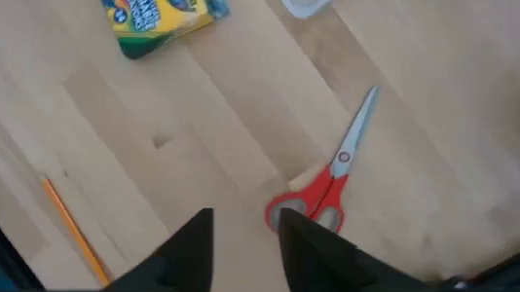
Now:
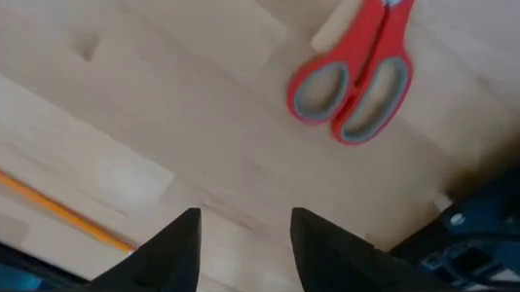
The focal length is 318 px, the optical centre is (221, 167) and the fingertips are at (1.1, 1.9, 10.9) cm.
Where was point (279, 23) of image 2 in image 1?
[274, 167]
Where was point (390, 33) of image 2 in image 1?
[332, 192]
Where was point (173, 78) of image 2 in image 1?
[202, 176]
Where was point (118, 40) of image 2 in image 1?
[179, 143]
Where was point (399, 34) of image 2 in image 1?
[337, 195]
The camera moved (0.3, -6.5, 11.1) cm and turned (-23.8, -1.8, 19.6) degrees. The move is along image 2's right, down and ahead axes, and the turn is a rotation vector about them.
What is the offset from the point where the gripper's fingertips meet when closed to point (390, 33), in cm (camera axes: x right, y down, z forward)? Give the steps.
In image 1: (332, 192)
Lens distortion: small
Without the rotation = (332, 192) rotated by (23.8, 1.8, -19.6) degrees = (331, 12)
Shift in x = 331 - 390 = -59 px
Pixels from centre = 331 - 221 = 110 px
Depth = (focal length · move right - pixels from centre · move ahead) / shift = (318 · 0.3 - 110 · 11.1) / (-59) = (95.4 - 1221) / (-59) = -1125.6 / (-59) = 19.1 cm
Right of the camera = (x - centre x) · depth / focal length = (390 - 221) · 19.1 / 318 = 10.2 cm
Down from the camera = (y - centre y) · depth / focal length = (33 - 167) · 19.1 / 318 = -8.0 cm
Offset = (right, down, depth) - fingertips = (10.2, -8.0, 19.1) - (1.1, 1.9, 10.9) = (9.1, -9.9, 8.2) cm
Between the fingers? no
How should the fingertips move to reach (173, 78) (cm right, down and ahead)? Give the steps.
In image 1: (202, 176)
Lens distortion: small
Without the rotation = (202, 176) rotated by (23.8, 1.8, -19.6) degrees = (192, 45)
Shift in y = 45 - 78 = -33 px
Pixels from centre = 45 - 167 = -122 px
Depth = (focal length · move down - pixels from centre · move ahead) / shift = (318 · (-6.5) - (-122) · 11.1) / (-33) = (-2067 - (-1354.2)) / (-33) = -712.8 / (-33) = 21.6 cm
Right of the camera = (x - centre x) · depth / focal length = (173 - 221) · 21.6 / 318 = -3.3 cm
Down from the camera = (y - centre y) · depth / focal length = (78 - 167) · 21.6 / 318 = -6.0 cm
Offset = (right, down, depth) - fingertips = (-3.3, -6.0, 21.6) - (1.1, 1.9, 10.9) = (-4.4, -7.9, 10.7) cm
Between the fingers? no
